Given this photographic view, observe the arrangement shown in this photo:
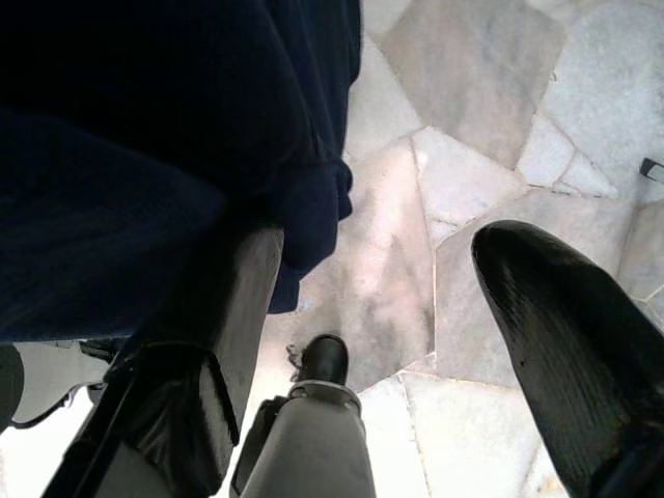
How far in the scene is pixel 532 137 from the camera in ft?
2.156

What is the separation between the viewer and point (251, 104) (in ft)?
0.252

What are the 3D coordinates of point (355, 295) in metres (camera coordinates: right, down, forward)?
(0.035, 0.079, 0.642)

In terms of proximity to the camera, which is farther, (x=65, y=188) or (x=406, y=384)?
(x=406, y=384)

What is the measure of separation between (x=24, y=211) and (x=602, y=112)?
0.791 metres

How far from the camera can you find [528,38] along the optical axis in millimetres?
663

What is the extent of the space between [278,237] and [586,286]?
65mm

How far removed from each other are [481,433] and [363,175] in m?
0.431

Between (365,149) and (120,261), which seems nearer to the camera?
(120,261)

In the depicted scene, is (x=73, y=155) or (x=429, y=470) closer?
(x=73, y=155)

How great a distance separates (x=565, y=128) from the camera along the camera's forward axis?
660 mm

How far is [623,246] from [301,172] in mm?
718

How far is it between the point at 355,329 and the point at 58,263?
23.25 inches

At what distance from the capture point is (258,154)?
0.283ft

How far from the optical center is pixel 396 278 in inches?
25.35

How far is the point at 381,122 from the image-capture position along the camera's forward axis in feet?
2.136

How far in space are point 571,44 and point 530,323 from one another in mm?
759

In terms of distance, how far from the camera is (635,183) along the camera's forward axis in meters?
0.658

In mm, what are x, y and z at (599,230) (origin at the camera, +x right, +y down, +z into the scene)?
(416, -19, 653)

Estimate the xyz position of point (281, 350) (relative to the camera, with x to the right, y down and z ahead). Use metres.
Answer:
(-0.077, 0.162, 0.638)

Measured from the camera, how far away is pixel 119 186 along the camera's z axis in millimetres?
67
